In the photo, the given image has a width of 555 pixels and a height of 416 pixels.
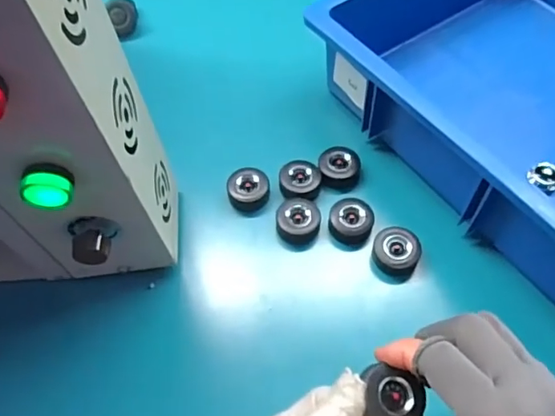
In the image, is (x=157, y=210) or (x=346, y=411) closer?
(x=346, y=411)

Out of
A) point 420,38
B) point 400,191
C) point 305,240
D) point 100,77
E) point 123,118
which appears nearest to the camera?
point 100,77

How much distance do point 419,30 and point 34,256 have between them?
458mm

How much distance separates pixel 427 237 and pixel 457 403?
0.723 ft

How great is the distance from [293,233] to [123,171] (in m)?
0.168

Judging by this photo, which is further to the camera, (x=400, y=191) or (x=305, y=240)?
(x=400, y=191)

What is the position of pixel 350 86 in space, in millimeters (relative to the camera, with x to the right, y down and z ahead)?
(67, -113, 485)

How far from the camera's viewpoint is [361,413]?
0.291 m

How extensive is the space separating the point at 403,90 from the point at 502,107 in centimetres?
15.2

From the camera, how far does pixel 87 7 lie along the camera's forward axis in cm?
27.5

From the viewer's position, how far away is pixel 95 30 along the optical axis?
282mm

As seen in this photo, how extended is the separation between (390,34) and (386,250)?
0.920ft

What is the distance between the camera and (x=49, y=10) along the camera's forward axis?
0.227 meters

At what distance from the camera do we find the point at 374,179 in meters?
0.490

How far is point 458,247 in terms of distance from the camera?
446mm

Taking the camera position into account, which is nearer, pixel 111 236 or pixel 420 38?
pixel 111 236

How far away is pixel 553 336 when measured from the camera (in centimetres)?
40.2

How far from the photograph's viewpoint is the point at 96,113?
0.272 meters

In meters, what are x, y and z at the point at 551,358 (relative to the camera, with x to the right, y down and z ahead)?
(0.212, 0.117, 0.404)

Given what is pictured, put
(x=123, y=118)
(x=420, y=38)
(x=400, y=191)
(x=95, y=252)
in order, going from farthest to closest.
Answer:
1. (x=420, y=38)
2. (x=400, y=191)
3. (x=95, y=252)
4. (x=123, y=118)

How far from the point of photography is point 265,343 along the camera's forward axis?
409 millimetres

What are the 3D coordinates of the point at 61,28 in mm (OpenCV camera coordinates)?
(-99, -82, 237)

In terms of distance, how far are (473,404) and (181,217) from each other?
0.935 ft
